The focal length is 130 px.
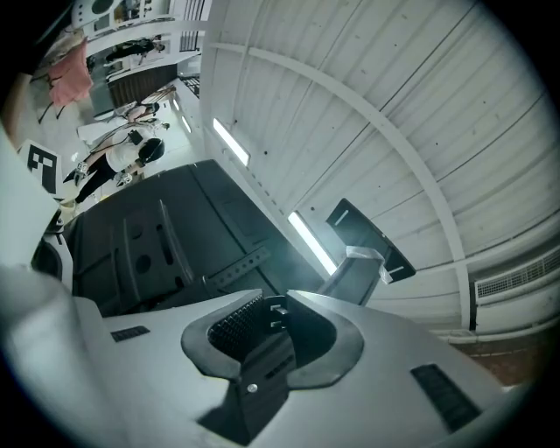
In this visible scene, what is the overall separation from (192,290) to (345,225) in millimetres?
361

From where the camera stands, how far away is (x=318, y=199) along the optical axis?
67.15 inches

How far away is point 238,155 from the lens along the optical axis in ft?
5.962

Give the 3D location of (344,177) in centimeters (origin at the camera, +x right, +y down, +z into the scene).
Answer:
(72.4, -51.2, 129.0)

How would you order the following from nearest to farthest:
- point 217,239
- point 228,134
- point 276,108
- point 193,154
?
point 217,239, point 276,108, point 228,134, point 193,154

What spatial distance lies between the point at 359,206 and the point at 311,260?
4.291ft

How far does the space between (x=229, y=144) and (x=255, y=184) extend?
89.5 centimetres

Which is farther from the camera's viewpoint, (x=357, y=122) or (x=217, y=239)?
(x=357, y=122)

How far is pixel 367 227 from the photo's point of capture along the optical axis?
27.7 cm

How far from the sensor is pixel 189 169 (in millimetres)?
423

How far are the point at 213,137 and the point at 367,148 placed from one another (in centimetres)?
325.4

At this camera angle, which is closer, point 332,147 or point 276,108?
point 332,147

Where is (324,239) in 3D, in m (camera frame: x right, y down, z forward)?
(0.730, 0.227, 1.974)

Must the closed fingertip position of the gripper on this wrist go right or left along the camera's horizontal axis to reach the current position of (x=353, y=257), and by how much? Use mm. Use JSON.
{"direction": "right", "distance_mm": 144}

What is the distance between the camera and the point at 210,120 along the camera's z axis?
2707 millimetres

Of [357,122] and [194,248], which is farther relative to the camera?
[357,122]

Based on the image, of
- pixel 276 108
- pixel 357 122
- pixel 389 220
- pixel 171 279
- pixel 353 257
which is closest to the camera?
pixel 171 279

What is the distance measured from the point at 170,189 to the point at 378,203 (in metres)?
1.568

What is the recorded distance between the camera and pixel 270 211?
2428 millimetres

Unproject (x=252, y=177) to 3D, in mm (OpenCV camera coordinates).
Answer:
(-493, -954, 2545)

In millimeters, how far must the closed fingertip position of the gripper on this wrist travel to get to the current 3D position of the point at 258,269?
180

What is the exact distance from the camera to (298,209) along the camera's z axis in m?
2.089

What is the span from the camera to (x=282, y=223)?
2400 millimetres

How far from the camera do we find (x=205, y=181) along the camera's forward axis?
1.321ft

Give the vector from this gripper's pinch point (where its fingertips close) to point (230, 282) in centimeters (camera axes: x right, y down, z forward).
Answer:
(-7.8, 5.3, 11.8)

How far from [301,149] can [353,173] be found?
0.706 meters

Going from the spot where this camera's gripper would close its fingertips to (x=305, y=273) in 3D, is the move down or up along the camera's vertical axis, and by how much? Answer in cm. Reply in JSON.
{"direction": "down", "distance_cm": 7.1}
